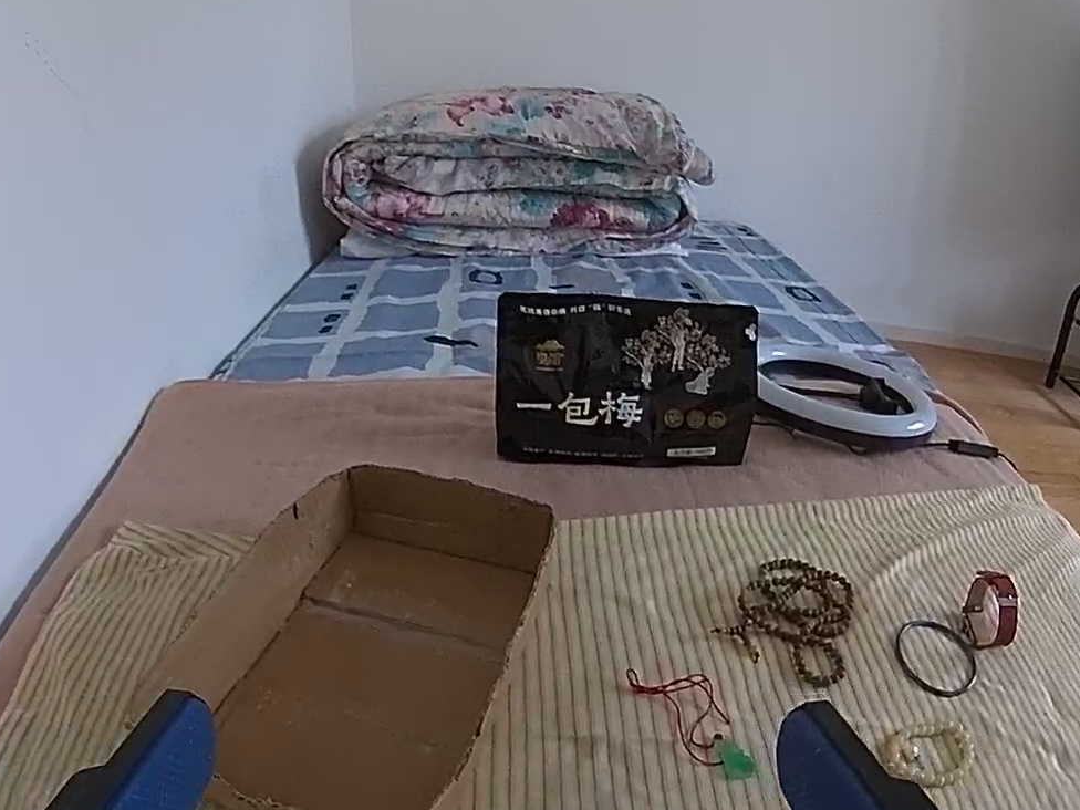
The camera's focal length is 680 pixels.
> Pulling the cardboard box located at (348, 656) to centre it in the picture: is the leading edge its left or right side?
right
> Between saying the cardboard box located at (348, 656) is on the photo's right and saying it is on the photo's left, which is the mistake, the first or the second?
the first
